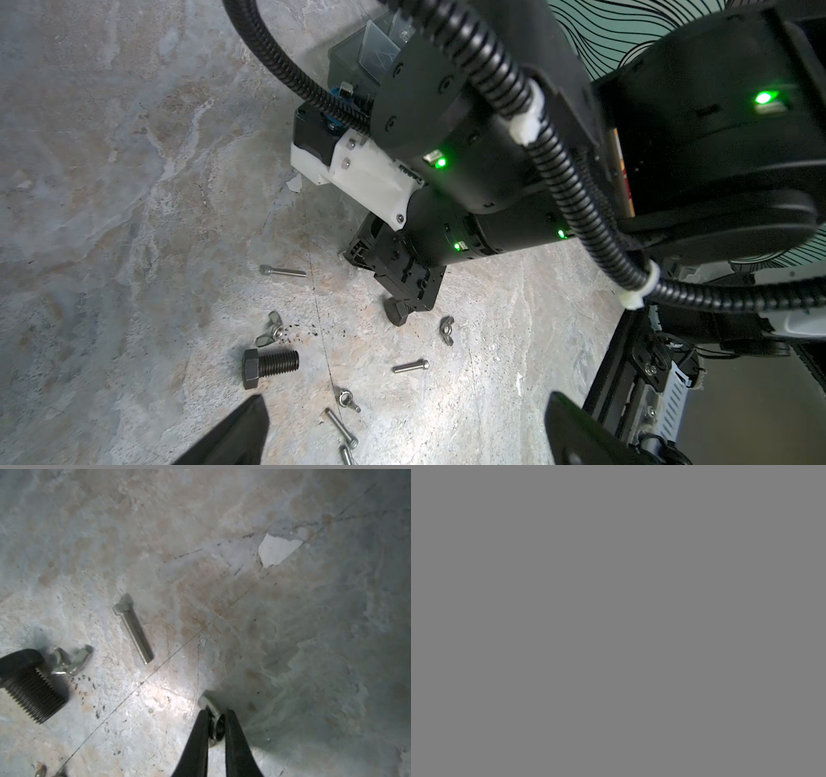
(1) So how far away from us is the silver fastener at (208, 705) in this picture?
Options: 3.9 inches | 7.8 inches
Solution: 3.9 inches
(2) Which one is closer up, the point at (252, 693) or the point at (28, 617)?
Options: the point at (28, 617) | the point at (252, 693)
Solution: the point at (252, 693)
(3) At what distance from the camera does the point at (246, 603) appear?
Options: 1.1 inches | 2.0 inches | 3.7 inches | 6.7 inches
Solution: 3.7 inches
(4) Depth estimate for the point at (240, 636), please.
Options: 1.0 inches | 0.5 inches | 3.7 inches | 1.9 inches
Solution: 3.7 inches
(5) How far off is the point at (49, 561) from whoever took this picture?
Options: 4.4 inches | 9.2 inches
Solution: 4.4 inches
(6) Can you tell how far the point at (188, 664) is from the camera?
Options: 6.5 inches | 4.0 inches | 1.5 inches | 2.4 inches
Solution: 4.0 inches
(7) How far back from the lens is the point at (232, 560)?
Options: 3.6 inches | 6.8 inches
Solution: 3.6 inches
